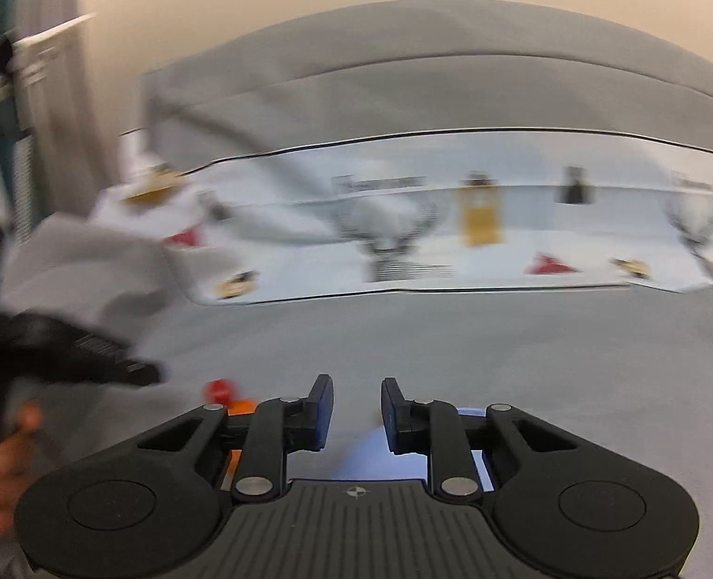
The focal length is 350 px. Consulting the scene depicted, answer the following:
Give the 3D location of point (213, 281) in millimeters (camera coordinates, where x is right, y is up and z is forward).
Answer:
(-232, 14, 532)

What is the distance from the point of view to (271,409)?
94 mm

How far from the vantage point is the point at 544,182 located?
0.483 m

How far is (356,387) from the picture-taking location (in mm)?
346

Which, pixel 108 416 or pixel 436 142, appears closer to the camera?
pixel 108 416

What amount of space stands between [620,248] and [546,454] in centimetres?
59.5

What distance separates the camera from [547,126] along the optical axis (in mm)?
447

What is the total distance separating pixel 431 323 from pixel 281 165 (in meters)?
0.345

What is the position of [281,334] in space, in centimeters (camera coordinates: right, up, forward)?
(-9.4, -5.6, 42.6)

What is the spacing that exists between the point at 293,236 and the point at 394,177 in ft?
0.633

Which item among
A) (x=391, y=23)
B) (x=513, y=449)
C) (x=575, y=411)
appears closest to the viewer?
(x=513, y=449)

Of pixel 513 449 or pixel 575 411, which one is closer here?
pixel 513 449

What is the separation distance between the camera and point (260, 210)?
556mm

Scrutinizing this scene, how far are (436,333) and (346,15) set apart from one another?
518 mm

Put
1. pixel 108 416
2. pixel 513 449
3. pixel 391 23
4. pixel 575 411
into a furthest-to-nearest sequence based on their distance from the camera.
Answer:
1. pixel 391 23
2. pixel 108 416
3. pixel 575 411
4. pixel 513 449

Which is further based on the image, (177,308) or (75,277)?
(177,308)

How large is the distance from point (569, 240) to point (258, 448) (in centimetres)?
58.4

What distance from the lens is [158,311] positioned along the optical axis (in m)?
0.435

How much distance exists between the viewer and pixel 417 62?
17.84 inches

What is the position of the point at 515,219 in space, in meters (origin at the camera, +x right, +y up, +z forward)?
(0.259, 0.116, 0.517)

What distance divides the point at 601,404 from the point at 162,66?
87.7 centimetres

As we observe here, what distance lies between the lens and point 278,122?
20.20 inches

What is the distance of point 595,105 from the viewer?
16.12 inches
